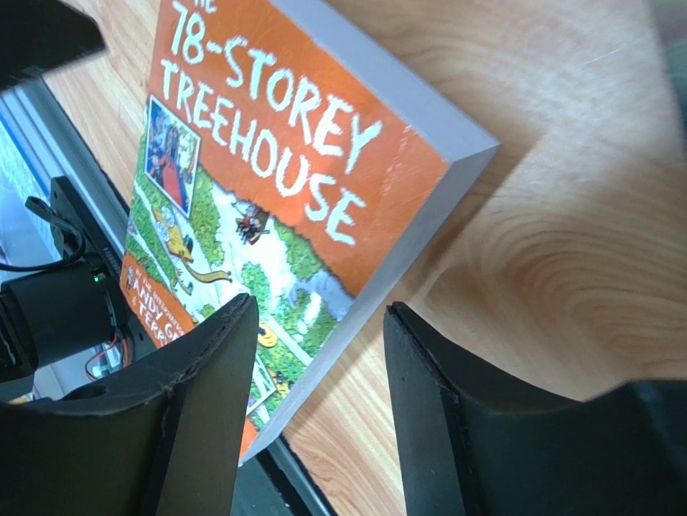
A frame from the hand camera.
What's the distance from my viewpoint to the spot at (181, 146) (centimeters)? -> 17.2 centimeters
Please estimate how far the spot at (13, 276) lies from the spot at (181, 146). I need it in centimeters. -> 22.0 centimeters
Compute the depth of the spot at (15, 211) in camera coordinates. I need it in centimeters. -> 47.3 centimeters
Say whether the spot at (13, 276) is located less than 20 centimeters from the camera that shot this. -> nope
